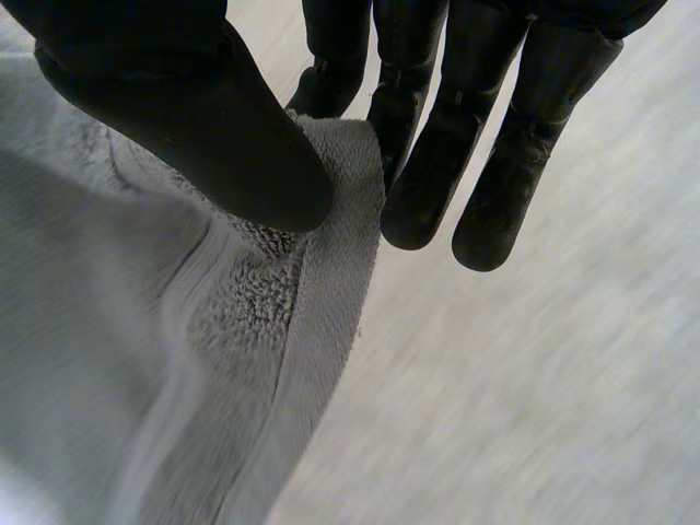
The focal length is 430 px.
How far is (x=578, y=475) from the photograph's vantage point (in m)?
0.47

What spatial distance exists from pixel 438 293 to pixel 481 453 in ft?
0.62

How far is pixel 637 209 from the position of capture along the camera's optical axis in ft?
1.62

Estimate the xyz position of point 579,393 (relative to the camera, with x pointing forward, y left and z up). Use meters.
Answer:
(0.484, -0.264, -0.152)

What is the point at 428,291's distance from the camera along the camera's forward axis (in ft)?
1.71

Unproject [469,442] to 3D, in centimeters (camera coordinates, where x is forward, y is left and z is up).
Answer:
(49.5, -14.3, -21.2)

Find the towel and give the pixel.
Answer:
(164, 361)

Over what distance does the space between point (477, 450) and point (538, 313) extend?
173 millimetres

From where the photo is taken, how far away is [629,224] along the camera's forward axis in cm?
49.4

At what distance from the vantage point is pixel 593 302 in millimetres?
492

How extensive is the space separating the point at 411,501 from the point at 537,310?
0.27 m

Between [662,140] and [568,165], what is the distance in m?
0.11

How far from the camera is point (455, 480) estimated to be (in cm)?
49.1

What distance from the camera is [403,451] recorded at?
503 millimetres

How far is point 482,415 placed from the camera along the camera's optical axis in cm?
49.7
